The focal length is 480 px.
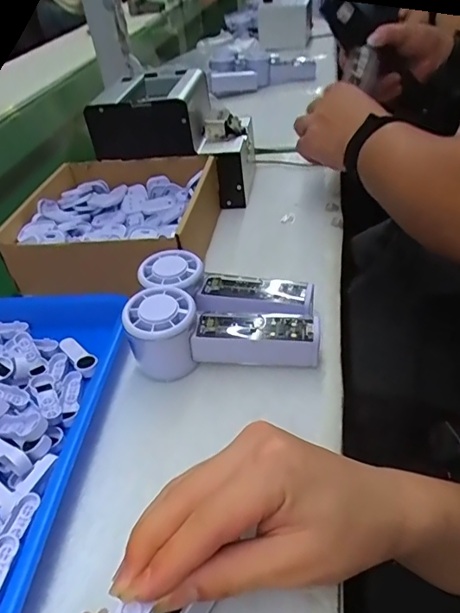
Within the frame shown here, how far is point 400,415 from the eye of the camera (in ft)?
1.882

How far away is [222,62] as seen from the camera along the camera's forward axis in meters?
1.145

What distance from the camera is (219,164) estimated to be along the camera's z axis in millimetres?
590

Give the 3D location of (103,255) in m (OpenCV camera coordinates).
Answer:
(-0.124, -0.050, 0.474)

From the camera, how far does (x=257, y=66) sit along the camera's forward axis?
1099 mm

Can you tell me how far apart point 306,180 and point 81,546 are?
0.522 meters

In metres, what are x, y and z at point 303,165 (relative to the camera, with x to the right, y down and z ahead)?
(0.106, -0.202, 0.693)

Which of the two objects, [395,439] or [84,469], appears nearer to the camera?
[84,469]

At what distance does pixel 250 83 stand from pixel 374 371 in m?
0.765

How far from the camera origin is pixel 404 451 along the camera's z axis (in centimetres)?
60.4

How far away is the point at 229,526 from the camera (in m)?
0.221

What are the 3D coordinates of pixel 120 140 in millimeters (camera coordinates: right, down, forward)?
(-133, -202, 589)

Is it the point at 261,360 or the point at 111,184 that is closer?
the point at 261,360

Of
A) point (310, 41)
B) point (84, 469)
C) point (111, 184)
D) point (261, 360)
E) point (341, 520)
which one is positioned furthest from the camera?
point (310, 41)

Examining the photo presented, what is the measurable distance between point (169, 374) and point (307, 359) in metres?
0.114

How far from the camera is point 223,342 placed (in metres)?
0.381

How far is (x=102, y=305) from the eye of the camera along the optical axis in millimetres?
461

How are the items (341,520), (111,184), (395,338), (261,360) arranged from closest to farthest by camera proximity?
(341,520) < (261,360) < (395,338) < (111,184)

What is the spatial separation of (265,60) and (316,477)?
105.8cm

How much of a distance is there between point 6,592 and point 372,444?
46.5 cm

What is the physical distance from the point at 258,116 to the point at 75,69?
476mm

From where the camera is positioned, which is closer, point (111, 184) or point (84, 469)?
point (84, 469)

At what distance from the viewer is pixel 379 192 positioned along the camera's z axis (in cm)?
46.1
